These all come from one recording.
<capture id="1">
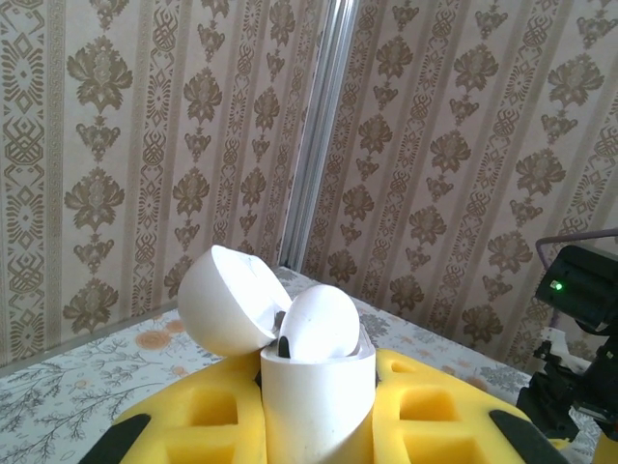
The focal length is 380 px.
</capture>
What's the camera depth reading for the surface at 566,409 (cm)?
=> 35.2
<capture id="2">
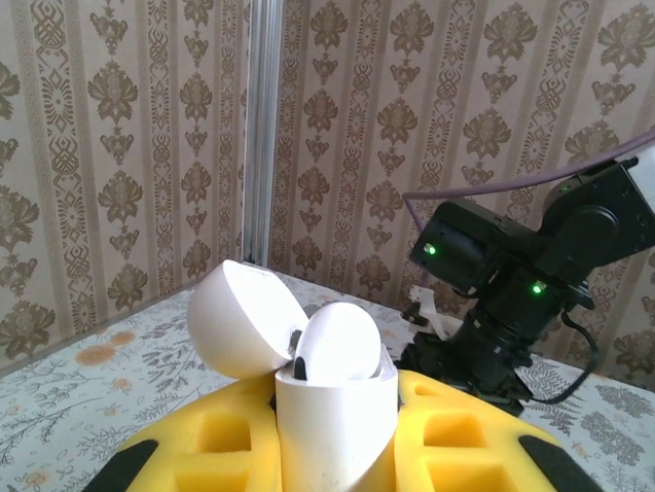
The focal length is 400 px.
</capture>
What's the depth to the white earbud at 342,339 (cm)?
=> 6.9
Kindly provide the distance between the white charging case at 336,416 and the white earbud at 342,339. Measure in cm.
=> 1.3
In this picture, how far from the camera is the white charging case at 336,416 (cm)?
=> 6.0
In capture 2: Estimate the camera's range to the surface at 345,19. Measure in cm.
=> 64.5
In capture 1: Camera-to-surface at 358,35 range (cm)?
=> 69.3
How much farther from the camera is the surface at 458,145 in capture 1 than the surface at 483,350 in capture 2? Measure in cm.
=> 30.5
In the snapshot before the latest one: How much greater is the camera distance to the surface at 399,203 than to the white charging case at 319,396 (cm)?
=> 64.1
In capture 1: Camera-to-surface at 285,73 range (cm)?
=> 63.7
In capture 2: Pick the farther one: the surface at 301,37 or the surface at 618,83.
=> surface at 301,37
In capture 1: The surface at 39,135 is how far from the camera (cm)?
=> 35.7
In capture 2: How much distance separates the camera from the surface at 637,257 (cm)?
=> 54.5
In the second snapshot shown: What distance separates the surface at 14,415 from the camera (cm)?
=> 38.3
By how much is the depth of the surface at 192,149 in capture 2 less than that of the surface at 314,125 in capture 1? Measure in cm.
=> 9.7
